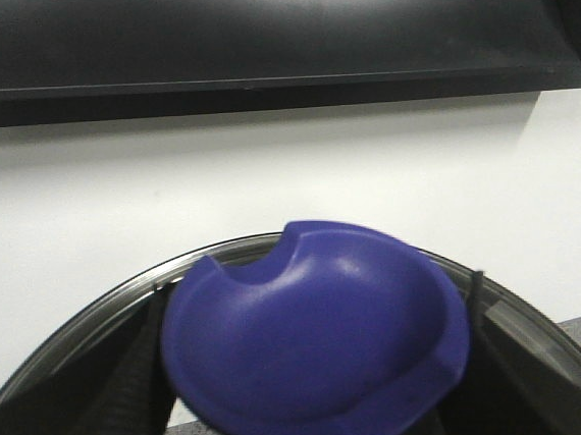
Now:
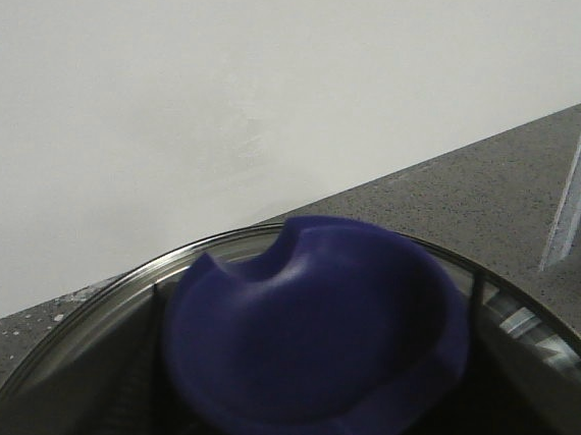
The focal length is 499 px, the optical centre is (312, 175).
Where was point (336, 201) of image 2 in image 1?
hidden
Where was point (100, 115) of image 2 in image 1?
hidden
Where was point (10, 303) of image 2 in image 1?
hidden
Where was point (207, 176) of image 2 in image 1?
hidden
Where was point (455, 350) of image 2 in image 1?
on the gripper
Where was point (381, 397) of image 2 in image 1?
on the gripper
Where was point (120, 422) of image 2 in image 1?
on the gripper
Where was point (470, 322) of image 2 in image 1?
on the gripper
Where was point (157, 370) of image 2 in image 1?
on the gripper
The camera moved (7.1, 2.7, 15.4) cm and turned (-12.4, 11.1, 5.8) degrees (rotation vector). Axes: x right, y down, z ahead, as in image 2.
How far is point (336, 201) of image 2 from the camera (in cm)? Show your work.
In image 1: hidden, so can't triangulate
Depth by eye ≈ 46.0 cm
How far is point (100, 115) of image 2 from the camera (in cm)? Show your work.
In image 1: hidden, so can't triangulate
Depth by eye ≈ 32.8 cm
